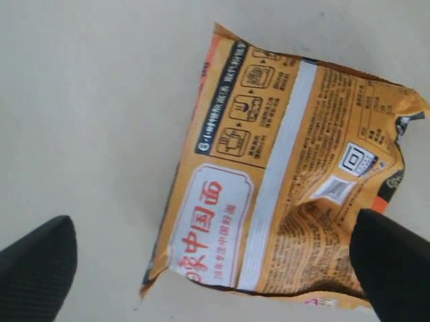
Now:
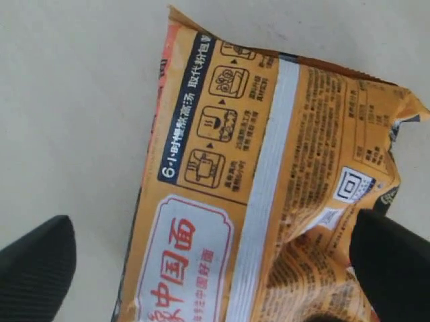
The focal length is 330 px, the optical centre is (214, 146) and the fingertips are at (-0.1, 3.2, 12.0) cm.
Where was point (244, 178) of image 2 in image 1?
[265, 148]
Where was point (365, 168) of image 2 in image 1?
[367, 145]
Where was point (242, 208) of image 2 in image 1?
[261, 171]
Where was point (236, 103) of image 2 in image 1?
[262, 92]
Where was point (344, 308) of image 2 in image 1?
[347, 274]
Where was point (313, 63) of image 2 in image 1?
[330, 66]
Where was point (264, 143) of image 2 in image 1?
[283, 121]
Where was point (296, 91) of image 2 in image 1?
[313, 84]
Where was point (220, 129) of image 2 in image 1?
[248, 112]
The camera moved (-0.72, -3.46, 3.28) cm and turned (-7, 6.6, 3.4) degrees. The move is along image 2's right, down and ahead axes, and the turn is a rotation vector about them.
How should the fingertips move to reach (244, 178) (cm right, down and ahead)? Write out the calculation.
Same point in image 1: (265, 148)
Lens distortion: small
Without the rotation = (265, 148) rotated by (7, -6.6, -3.4) degrees = (226, 106)
Parallax in y = 106 - 178 = -72 px
Pixels from centre = 106 - 146 = -40 px
Depth = (focal length * move down - pixels from centre * move ahead) / parallax = (330 * (-3.46) - (-40) * 3.28) / (-72) = (-1141.8 - (-131.2)) / (-72) = -1010.6 / (-72) = 14.0 cm
Right of the camera = (x - centre x) * depth / focal length = (244 - 214) * 14.0 / 330 = 1.3 cm
Down from the camera = (y - centre y) * depth / focal length = (178 - 146) * 14.0 / 330 = 1.4 cm
Offset = (right, down, depth) - fingertips = (1.3, 1.4, 14.0) - (-0.1, 3.2, 12.0) = (1.4, -1.8, 2.0) cm
If I closed now, would that point be between the fingertips? no
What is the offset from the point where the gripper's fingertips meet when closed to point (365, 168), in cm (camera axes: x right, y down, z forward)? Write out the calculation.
Same point in image 1: (367, 145)
Lens distortion: small
Without the rotation = (367, 145) rotated by (7, -6.6, -3.4) degrees = (323, 98)
Parallax in y = 98 - 168 = -70 px
Pixels from centre = 98 - 146 = -48 px
Depth = (focal length * move down - pixels from centre * move ahead) / parallax = (330 * (-3.46) - (-48) * 3.28) / (-70) = (-1141.8 - (-157.44)) / (-70) = -984.36 / (-70) = 14.1 cm
Right of the camera = (x - centre x) * depth / focal length = (365 - 214) * 14.1 / 330 = 6.5 cm
Down from the camera = (y - centre y) * depth / focal length = (168 - 146) * 14.1 / 330 = 0.9 cm
Offset = (right, down, depth) - fingertips = (6.5, 0.9, 14.1) - (-0.1, 3.2, 12.0) = (6.6, -2.3, 2.1) cm
If I closed now, would that point be between the fingertips? no
